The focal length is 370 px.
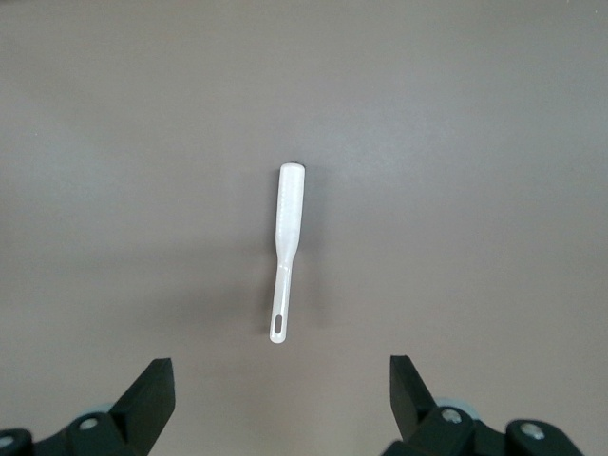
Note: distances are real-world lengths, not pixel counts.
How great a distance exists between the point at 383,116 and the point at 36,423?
822 millimetres

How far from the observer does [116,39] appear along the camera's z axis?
23.49 inches

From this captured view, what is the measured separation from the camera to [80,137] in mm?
614

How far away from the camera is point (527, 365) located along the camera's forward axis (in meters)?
0.65

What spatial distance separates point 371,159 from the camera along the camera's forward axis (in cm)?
61.6

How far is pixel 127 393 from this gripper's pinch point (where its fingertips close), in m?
0.07

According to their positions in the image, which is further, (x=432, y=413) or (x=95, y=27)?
(x=95, y=27)

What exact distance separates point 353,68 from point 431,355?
51.0 cm

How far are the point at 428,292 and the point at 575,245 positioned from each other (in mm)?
264

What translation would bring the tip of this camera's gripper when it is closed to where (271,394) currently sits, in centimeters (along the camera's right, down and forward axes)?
(-5.2, 23.6, 49.3)

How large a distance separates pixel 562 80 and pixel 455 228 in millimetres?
299

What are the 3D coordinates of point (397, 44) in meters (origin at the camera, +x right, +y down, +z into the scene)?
(0.149, -0.303, 0.596)

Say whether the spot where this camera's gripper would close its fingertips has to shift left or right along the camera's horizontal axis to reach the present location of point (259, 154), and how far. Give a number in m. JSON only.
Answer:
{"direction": "left", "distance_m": 0.067}

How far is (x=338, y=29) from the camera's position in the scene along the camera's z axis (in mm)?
594

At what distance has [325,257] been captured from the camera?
0.63m

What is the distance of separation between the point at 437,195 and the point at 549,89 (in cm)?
25.2

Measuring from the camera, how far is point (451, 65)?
0.60m

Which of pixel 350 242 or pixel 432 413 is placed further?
pixel 350 242

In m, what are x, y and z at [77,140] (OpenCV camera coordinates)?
(-0.386, -0.151, 0.614)

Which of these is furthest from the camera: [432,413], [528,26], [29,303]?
[29,303]

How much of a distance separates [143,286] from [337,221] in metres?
0.35

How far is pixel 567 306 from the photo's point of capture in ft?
2.10

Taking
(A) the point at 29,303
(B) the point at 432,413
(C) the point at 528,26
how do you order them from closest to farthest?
(B) the point at 432,413 < (C) the point at 528,26 < (A) the point at 29,303

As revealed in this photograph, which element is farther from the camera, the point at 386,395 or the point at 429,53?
the point at 386,395

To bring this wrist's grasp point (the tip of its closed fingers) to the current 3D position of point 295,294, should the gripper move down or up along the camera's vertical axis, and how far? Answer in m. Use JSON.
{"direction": "down", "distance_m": 0.052}

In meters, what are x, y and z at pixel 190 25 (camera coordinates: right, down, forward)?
(-0.189, -0.333, 0.594)

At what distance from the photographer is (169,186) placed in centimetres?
62.2
